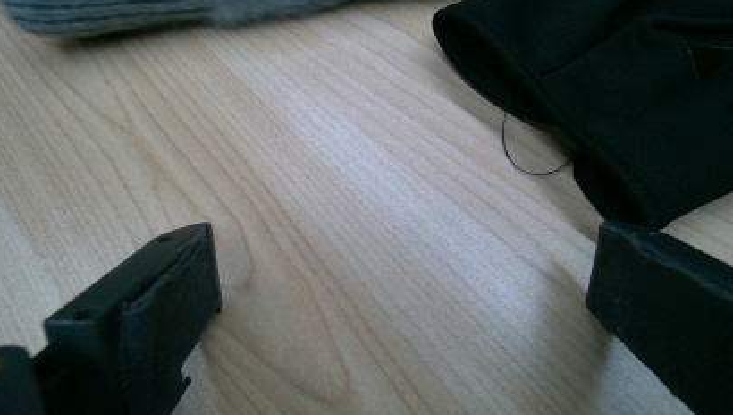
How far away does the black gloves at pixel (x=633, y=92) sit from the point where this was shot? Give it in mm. It's 116 millimetres away.
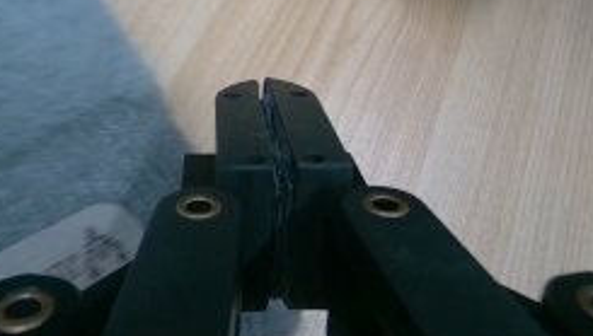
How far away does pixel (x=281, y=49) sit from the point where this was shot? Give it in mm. It's 164 millimetres away.
